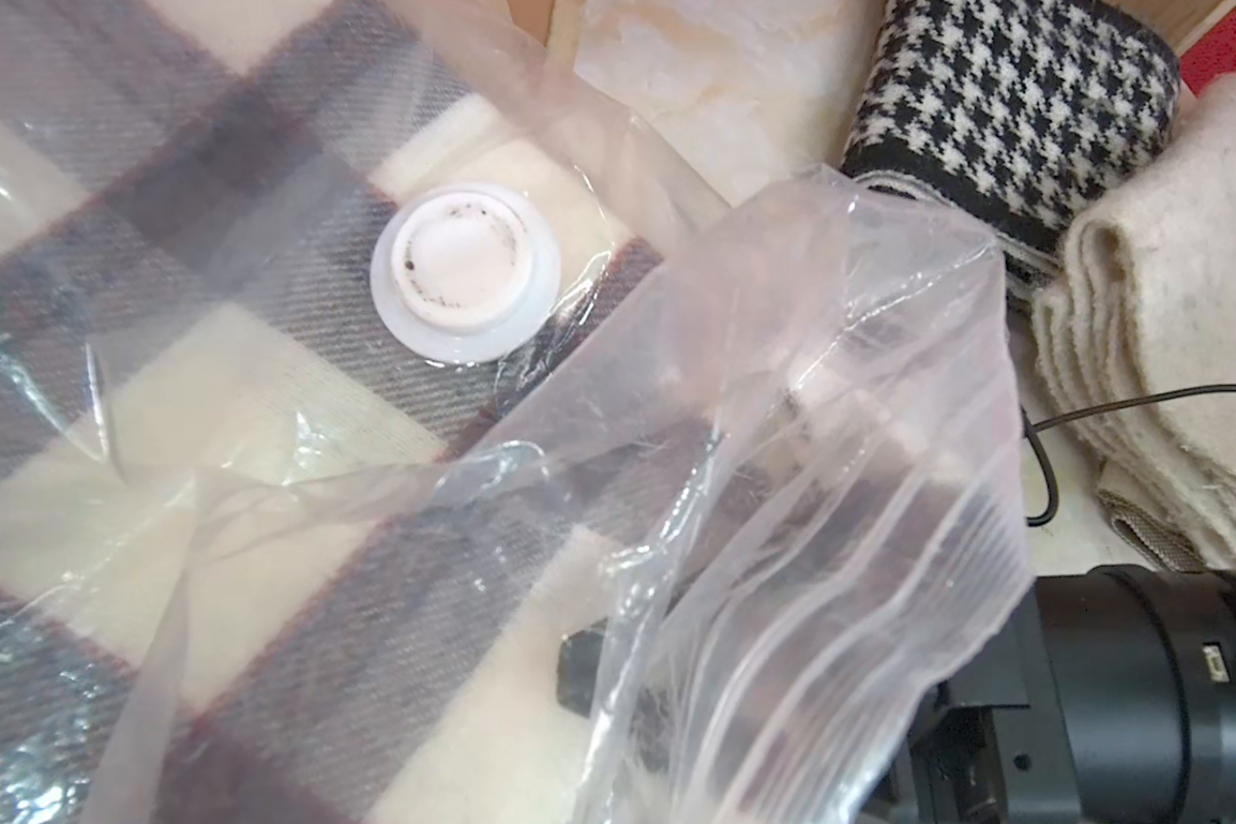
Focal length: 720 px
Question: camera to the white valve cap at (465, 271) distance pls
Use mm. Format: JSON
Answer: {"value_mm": 203}

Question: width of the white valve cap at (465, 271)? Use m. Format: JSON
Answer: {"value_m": 0.052}

